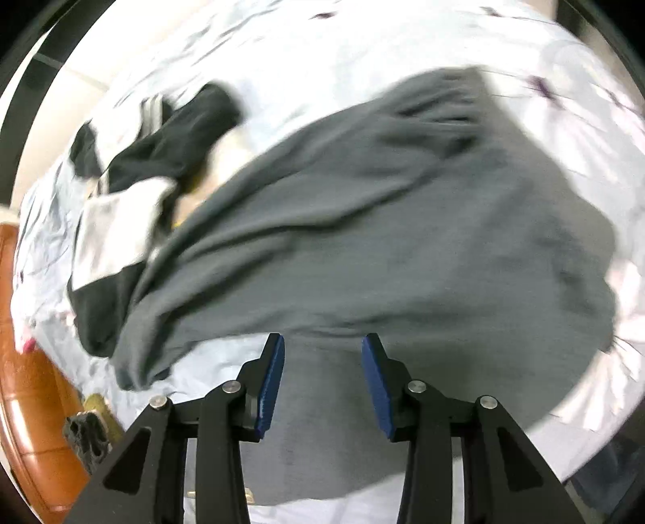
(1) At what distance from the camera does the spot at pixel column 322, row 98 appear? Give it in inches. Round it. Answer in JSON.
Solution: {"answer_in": 9}
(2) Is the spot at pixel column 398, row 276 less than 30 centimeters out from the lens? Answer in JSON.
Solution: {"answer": true}
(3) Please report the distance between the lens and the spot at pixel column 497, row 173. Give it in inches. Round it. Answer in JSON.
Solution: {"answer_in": 7}
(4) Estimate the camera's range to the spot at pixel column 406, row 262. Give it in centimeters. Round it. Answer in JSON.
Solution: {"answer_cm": 19}
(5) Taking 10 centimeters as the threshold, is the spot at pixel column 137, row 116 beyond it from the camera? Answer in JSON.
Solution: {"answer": true}
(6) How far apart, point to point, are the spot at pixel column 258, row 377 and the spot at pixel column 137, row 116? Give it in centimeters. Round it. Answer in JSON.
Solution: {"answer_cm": 49}
